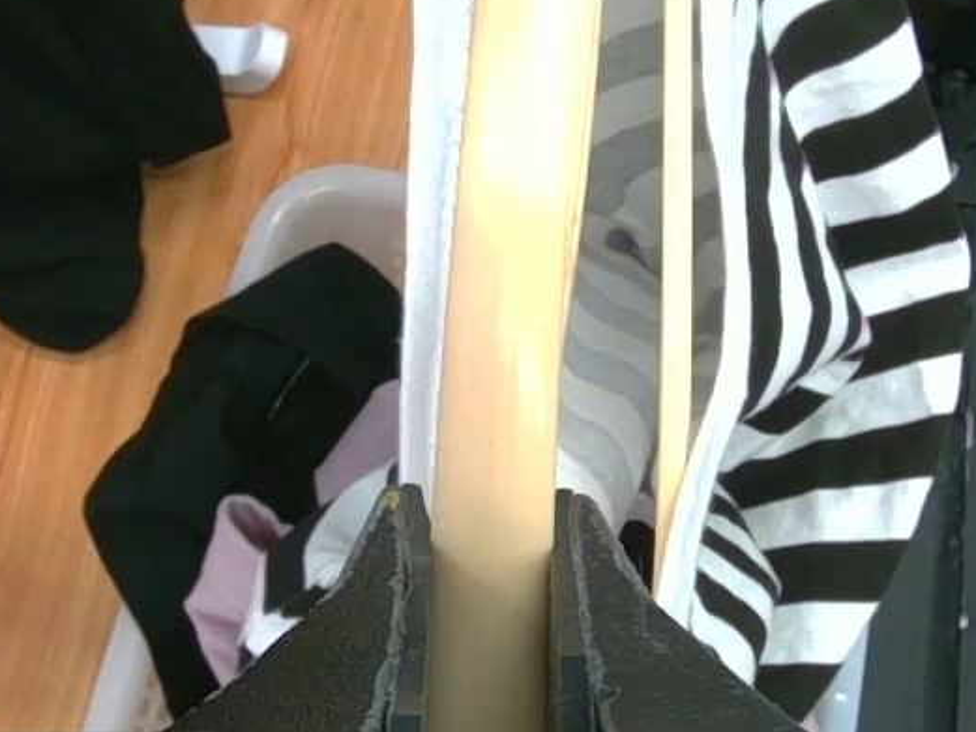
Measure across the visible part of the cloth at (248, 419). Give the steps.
Actual size ≈ 16.7 cm
Endpoints: (135, 620), (346, 249)
Size in the image = √((346 − 135)² + (620 − 249)²) = 427 px
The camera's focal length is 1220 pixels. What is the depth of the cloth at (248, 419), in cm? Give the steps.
Distance = focal length × actual size / size in the image = 1220 × 16.7 / 427 = 47.7 cm
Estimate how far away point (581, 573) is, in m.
0.11
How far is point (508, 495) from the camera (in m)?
0.12
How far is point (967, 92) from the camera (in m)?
0.60
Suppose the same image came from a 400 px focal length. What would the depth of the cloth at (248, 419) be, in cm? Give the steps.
Distance = focal length × actual size / size in the image = 400 × 16.7 / 427 = 15.6 cm
